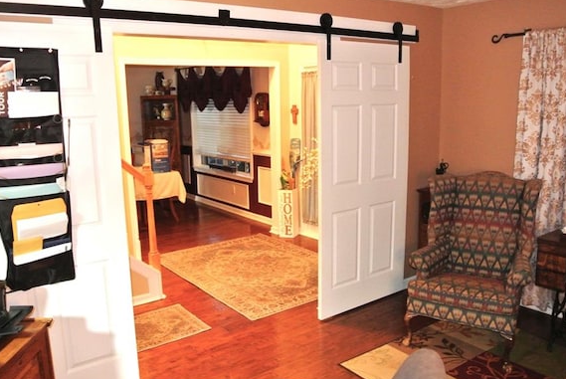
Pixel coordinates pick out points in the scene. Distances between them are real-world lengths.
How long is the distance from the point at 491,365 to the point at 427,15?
2.78m

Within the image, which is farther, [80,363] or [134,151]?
[134,151]

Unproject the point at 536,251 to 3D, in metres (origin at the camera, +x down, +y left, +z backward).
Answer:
(0.45, -1.84, -3.62)

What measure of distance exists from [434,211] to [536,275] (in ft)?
2.65

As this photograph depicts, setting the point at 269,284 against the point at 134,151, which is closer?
the point at 269,284

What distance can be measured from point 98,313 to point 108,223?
0.52 meters

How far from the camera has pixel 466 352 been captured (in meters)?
3.35

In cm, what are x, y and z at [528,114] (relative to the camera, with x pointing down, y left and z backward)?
(-57, -187, -384)

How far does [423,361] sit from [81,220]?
191 cm

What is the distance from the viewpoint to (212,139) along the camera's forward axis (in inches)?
317

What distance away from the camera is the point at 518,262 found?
3.27 metres

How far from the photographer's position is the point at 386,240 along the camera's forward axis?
13.6 feet

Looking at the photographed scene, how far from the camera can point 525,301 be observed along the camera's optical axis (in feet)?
13.2

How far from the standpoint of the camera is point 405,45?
159 inches

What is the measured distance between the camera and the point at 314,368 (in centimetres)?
319

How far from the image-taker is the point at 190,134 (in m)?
8.46

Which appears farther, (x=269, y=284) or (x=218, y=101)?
(x=218, y=101)

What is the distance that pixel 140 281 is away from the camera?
13.9 ft

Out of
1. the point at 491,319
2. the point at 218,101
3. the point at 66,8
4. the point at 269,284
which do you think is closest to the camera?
the point at 66,8

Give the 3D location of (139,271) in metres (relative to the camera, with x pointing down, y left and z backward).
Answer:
(0.70, 1.22, -4.23)

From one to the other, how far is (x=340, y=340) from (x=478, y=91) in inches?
92.8

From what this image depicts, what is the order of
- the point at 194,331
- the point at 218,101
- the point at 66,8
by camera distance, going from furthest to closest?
the point at 218,101 → the point at 194,331 → the point at 66,8

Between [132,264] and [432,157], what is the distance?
2778 mm
